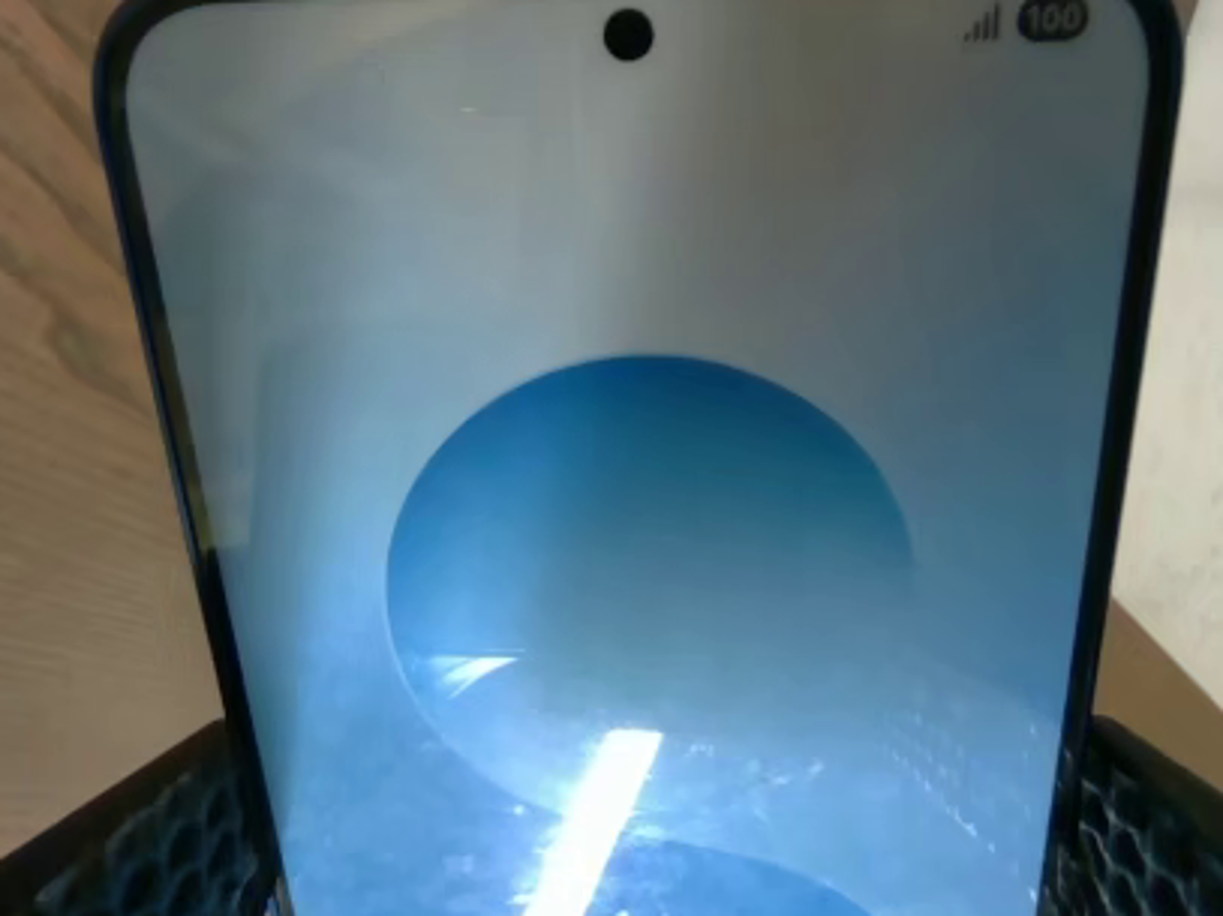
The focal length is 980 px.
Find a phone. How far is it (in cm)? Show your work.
Pixel: (644, 238)
Edge pixels: (172, 461), (1125, 452)
Apparent span = √((1125 − 172)² + (461 − 452)²) = 953 px
True span ≈ 7.6 cm
Depth = focal length × true span / apparent span = 980 × 7.6 / 953 = 7.8 cm
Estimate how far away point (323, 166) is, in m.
0.072
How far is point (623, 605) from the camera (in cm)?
8.2
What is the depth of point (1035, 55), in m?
0.065
